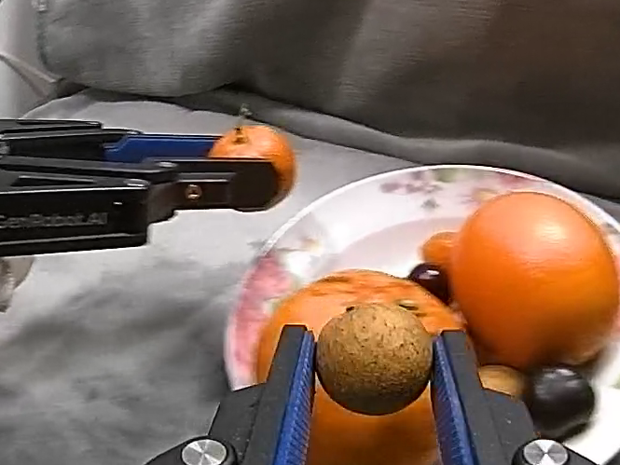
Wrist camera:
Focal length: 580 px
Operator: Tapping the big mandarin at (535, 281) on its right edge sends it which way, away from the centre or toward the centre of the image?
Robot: toward the centre
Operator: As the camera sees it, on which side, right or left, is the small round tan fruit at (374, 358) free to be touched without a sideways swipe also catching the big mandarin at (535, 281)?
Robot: left
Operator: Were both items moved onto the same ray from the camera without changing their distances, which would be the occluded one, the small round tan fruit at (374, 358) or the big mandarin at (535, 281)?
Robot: the big mandarin
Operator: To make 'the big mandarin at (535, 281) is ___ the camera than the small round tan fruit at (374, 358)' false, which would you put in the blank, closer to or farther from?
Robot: closer to
